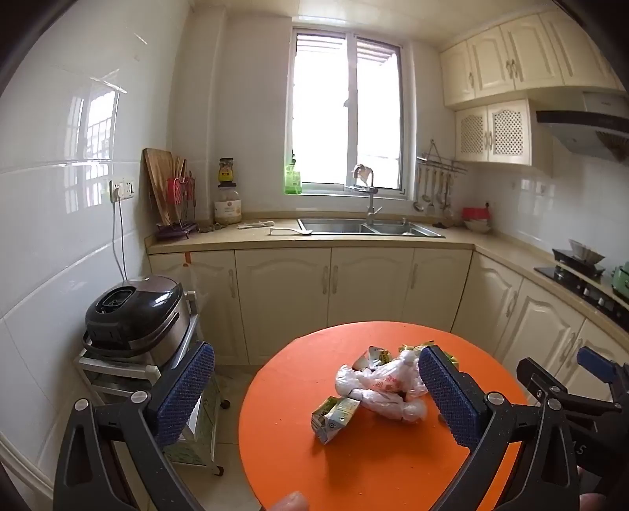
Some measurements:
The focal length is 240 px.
<question>Say the depth of pixel (350, 129).</question>
<answer>Pixel (350, 129) has a depth from the camera of 150.9 centimetres.</answer>
<question>Is pixel (335, 225) less than 100 centimetres from the camera? True or false?</question>
<answer>false</answer>
<question>60 centimetres — is pixel (394, 468) closer than that to the camera? True or false?</question>
<answer>true</answer>
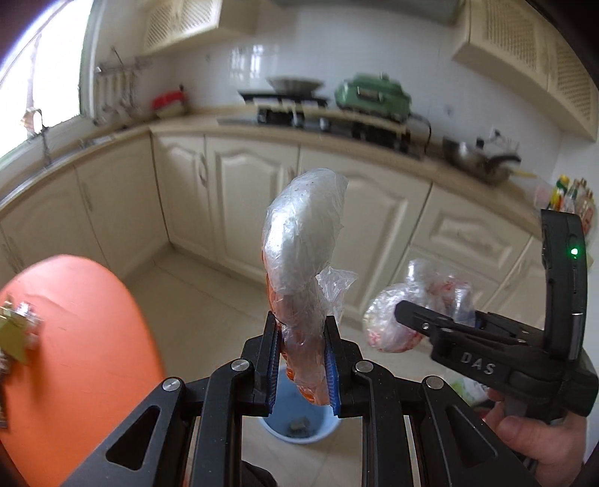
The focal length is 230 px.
<question>Say the depth of pixel (185, 289).</question>
<answer>Pixel (185, 289) has a depth from the camera of 105.2 centimetres.</answer>
<question>Is pixel (166, 114) less than 280 centimetres from the camera? True or false?</question>
<answer>true</answer>
<question>60 centimetres — is pixel (150, 112) closer than that to the camera? True or false?</question>
<answer>false</answer>
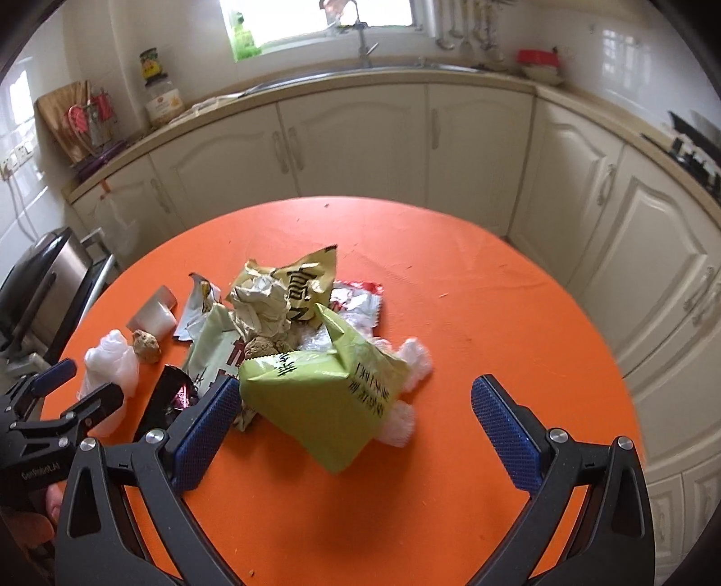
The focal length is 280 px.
<question>Say the depth of pixel (152, 197).</question>
<answer>Pixel (152, 197) has a depth from the camera of 68.1 centimetres.</answer>
<question>Is pixel (513, 165) less than 50 centimetres from the camera? True or false?</question>
<answer>false</answer>
<question>11 centimetres — is pixel (410, 255) closer than that to the camera? True or false?</question>
<answer>false</answer>
